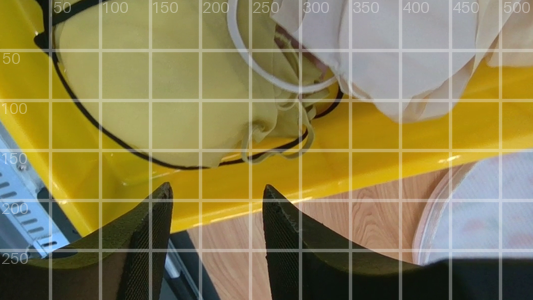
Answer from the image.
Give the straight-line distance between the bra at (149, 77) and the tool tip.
77 millimetres

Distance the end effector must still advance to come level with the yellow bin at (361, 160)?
53 millimetres

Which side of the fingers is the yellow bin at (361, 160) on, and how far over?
right by 95 millimetres

